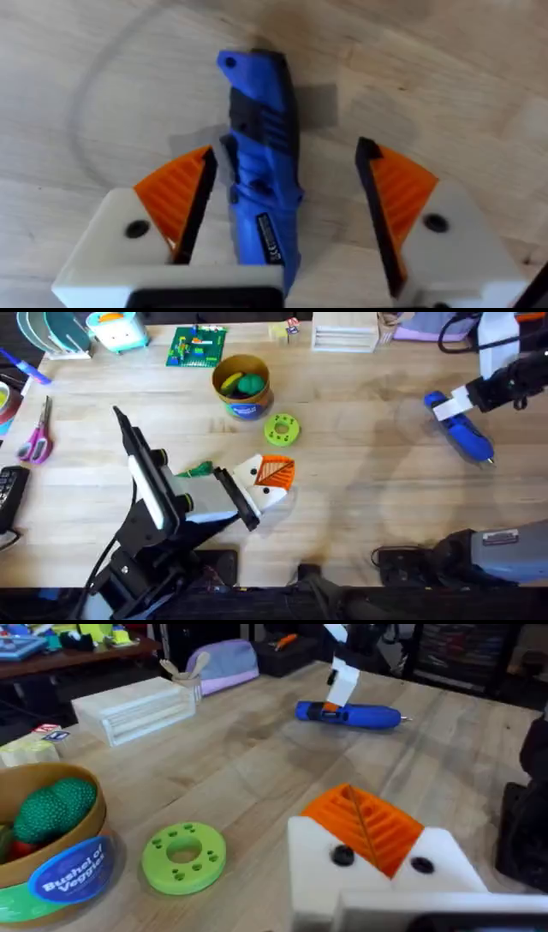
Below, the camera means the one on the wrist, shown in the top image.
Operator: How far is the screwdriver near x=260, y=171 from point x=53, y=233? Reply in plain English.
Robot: Roughly 17.4 centimeters.
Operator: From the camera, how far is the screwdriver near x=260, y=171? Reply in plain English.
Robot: Estimated at 22.1 centimeters.
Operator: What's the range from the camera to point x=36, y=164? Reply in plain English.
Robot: Around 22.8 centimeters.
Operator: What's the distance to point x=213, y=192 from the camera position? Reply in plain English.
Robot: I'd estimate 26.3 centimeters.
